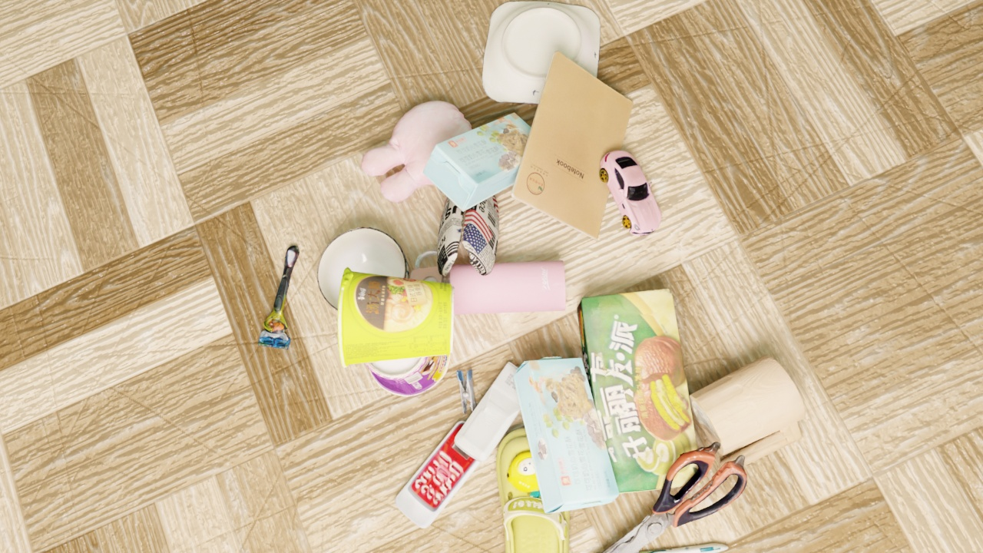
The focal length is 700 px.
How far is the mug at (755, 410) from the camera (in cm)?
83.9
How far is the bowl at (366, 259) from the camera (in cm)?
92.0
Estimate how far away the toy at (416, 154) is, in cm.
96.0
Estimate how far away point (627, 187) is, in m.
0.912
